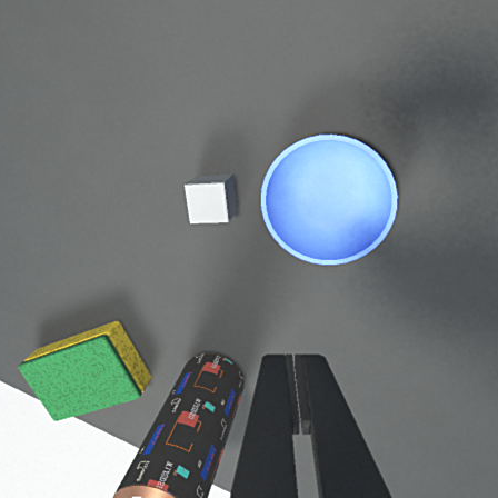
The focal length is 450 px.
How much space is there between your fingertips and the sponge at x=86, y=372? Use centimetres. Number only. 29.3
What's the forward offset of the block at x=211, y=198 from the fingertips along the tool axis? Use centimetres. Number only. 17.6
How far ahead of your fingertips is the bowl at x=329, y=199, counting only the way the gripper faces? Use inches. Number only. 7.3
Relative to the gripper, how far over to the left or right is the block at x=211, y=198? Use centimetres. 4.1 left
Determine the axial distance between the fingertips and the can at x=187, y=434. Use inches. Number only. 4.5
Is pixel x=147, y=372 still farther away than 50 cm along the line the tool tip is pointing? no
